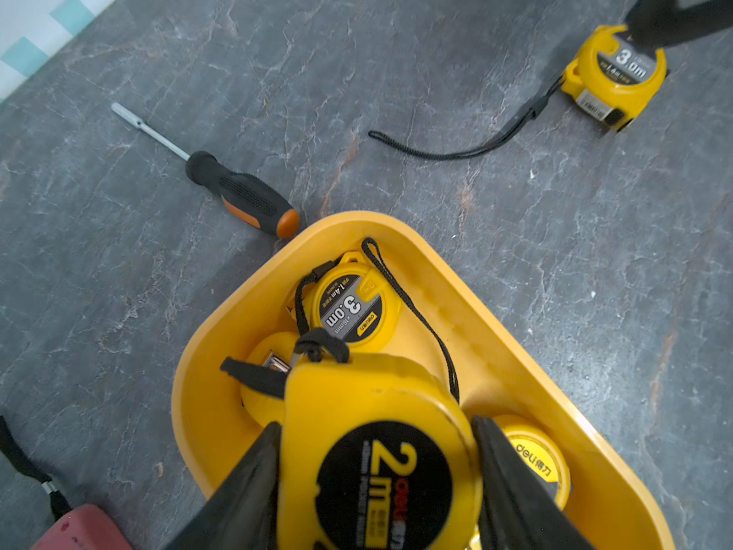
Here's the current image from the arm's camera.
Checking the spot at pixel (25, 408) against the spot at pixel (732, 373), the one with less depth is the spot at pixel (732, 373).
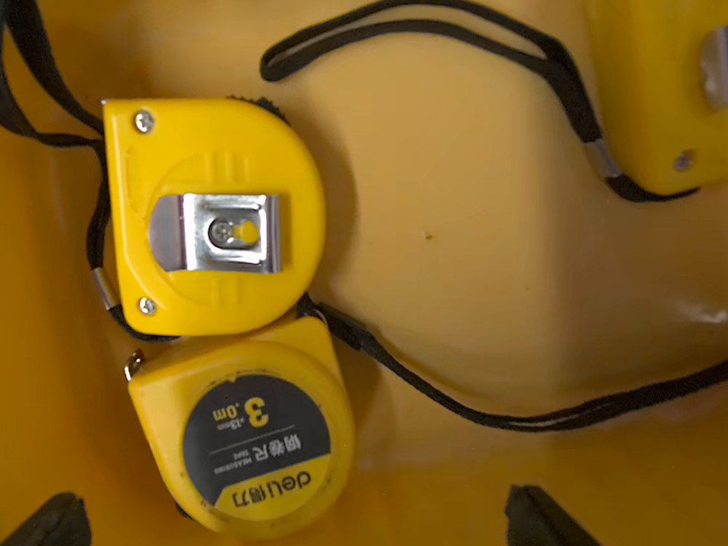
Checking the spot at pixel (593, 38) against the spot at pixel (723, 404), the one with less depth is the spot at pixel (593, 38).
